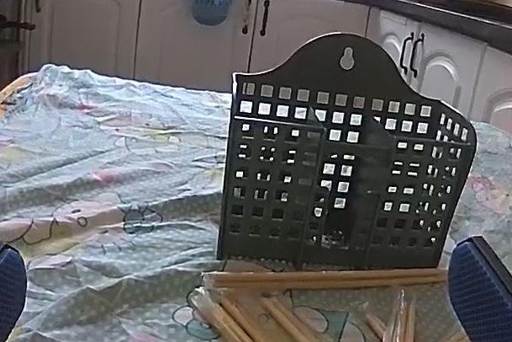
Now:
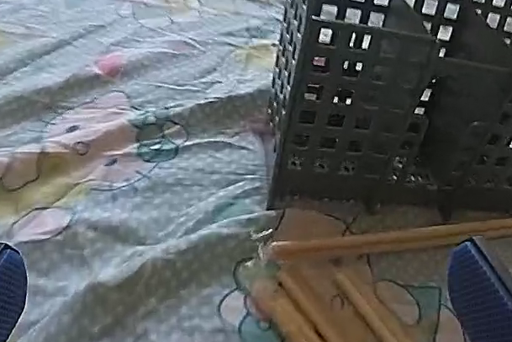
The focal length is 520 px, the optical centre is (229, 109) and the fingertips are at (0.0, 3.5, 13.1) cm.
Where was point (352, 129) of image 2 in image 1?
[274, 200]
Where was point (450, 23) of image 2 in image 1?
[356, 129]
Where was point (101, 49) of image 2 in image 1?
[100, 165]
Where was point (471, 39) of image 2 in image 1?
[374, 140]
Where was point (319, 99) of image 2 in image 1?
[247, 179]
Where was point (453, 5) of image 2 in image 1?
[357, 115]
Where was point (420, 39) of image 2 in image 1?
[330, 140]
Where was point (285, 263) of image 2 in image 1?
[225, 291]
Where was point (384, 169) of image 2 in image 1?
[303, 233]
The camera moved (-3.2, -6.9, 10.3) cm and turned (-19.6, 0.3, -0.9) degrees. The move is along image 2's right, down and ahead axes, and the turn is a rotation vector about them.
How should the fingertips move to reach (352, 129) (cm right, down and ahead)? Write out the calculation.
In image 1: (274, 200)
Lens distortion: small
Without the rotation = (274, 200) rotated by (19.6, -0.3, 0.9) degrees = (271, 21)
Disparity in y = 21 − 129 = -108 px
Pixels from centre = 21 − 109 = -88 px
Depth = (focal length × move down − pixels from centre × move ahead) ÷ disparity = (520 × (-6.9) − (-88) × 10.3) ÷ (-108) = (-3588 − (-906.4)) ÷ (-108) = -2681.6 ÷ (-108) = 24.8 cm
Right of the camera = (x − centre x) × depth ÷ focal length = (352 − 229) × 24.8 ÷ 520 = 5.9 cm
Down from the camera = (y − centre y) × depth ÷ focal length = (129 − 109) × 24.8 ÷ 520 = 1.0 cm
From the fingertips = (right, down, depth) − fingertips = (5.9, 1.0, 24.8) − (0.0, 3.5, 13.1) = (5.9, -2.5, 11.7) cm
Between the fingers? no
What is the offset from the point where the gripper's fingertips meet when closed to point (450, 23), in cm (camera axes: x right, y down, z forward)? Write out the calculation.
In image 1: (356, 129)
Lens distortion: too large to triangulate
Depth by eye ≈ 28.4 cm
Right of the camera ≈ 13.0 cm
Down from the camera ≈ -5.1 cm
From the fingertips = (right, down, depth) − fingertips = (13.0, -5.1, 28.4) − (0.0, 3.5, 13.1) = (13.0, -8.6, 15.3) cm
Between the fingers? no
